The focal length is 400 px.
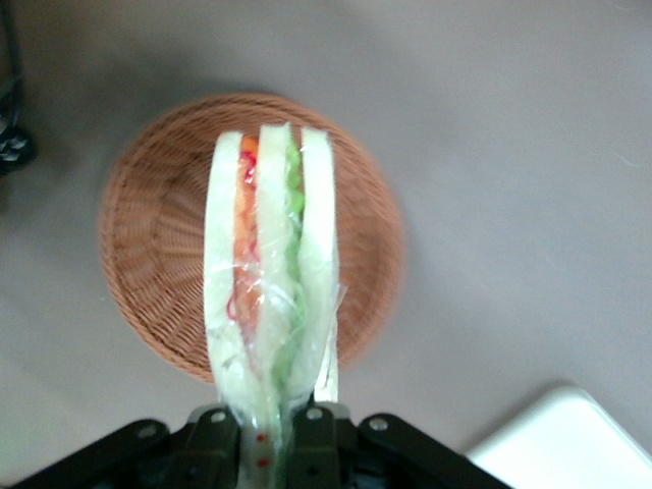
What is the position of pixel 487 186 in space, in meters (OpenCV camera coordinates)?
(0.160, -0.063, 0.397)

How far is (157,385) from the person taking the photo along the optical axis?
1.600 feet

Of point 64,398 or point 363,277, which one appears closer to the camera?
point 363,277

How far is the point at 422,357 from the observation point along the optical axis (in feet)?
1.484

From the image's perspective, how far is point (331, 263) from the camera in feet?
0.458

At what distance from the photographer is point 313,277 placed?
0.136 meters

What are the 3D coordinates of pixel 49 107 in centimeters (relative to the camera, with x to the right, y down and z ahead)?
(-28.9, -14.7, 40.6)

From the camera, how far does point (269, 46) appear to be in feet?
1.236

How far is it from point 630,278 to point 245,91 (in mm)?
441

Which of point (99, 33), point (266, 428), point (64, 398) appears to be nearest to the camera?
point (266, 428)

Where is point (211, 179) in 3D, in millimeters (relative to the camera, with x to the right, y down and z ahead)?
(-45, -27, 150)

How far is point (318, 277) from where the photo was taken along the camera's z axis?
137mm

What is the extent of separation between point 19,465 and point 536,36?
31.46 inches

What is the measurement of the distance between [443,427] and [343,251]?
10.00 inches

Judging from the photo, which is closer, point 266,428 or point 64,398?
point 266,428

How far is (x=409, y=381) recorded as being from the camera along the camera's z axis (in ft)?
1.515

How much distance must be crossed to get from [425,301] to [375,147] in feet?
0.571

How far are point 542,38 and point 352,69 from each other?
17.5 cm

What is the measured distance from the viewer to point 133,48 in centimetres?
38.6

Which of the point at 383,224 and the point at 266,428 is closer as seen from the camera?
the point at 266,428

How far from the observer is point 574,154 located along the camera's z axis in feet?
1.258

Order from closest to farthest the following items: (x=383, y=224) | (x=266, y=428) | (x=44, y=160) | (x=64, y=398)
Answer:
(x=266, y=428) < (x=383, y=224) < (x=44, y=160) < (x=64, y=398)

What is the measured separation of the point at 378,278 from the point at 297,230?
0.249m
